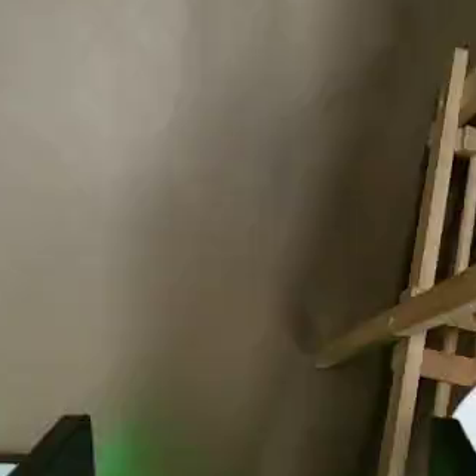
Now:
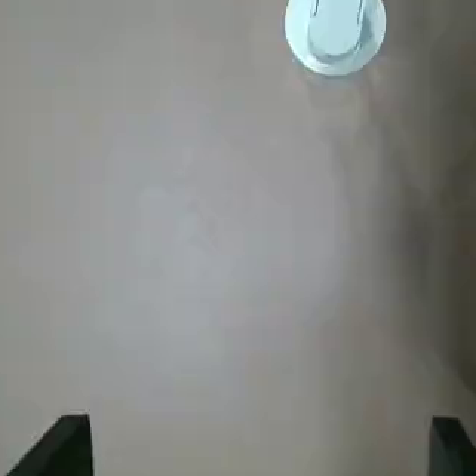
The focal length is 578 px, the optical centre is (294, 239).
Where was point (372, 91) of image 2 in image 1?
out of view
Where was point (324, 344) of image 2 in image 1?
[131, 243]
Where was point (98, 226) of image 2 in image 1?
out of view
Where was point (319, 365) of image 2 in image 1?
[120, 265]
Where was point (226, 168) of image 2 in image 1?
out of view
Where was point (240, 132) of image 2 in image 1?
out of view
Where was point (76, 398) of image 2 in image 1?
out of view
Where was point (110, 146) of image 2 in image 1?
out of view
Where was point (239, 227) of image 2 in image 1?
[40, 60]
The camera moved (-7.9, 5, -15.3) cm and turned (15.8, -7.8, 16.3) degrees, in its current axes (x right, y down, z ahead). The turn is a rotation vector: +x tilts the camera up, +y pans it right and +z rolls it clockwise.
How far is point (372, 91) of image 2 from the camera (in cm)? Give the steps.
Same point in image 1: out of view, so can't triangulate
Depth by eye: about 56.2 cm
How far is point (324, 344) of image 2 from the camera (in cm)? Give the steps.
Same point in image 1: (131, 243)
Lens distortion: small
Corrected for the turn = (131, 243) rotated by (-15.8, 7.8, -16.3) degrees = (238, 439)
Disparity in y = 439 - 344 = 95 px
Pixels from centre = 439 - 239 = 200 px
Depth = (focal length * move down - pixels from centre * move ahead) / disparity = (578 * 5 - 200 * (-15.3)) / 95 = (2890 - (-3060)) / 95 = 5950 / 95 = 62.6 cm
